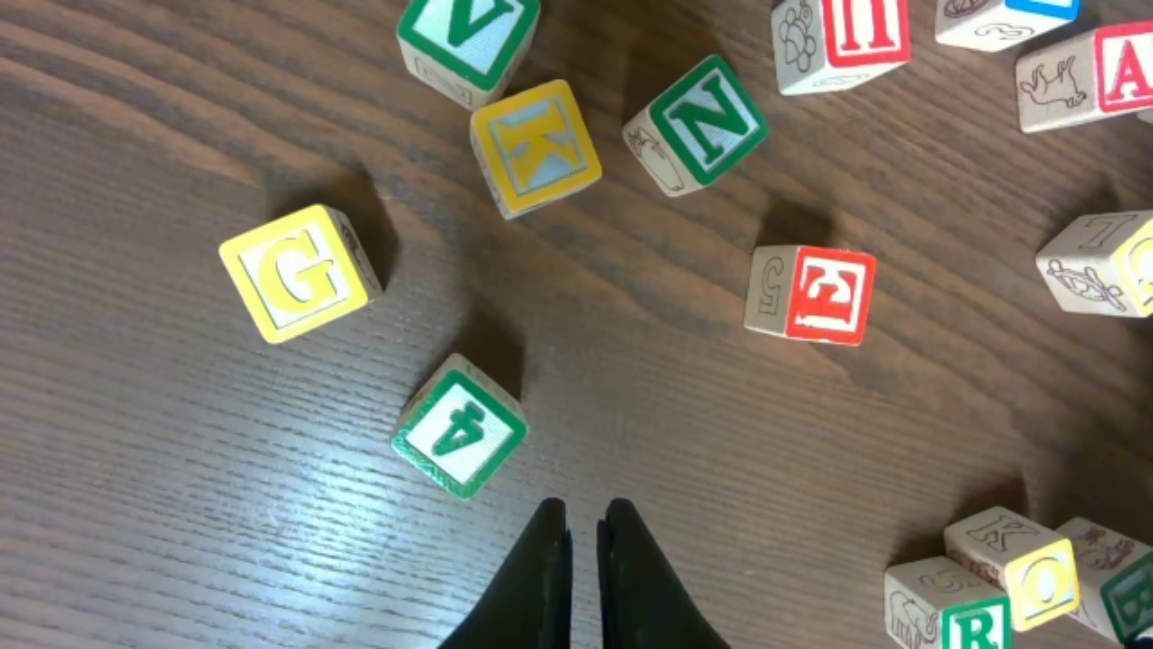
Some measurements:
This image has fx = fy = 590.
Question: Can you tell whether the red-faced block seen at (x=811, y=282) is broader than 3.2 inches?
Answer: no

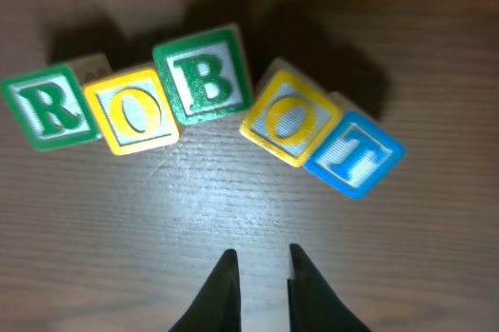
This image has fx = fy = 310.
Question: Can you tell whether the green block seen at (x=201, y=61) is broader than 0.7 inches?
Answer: yes

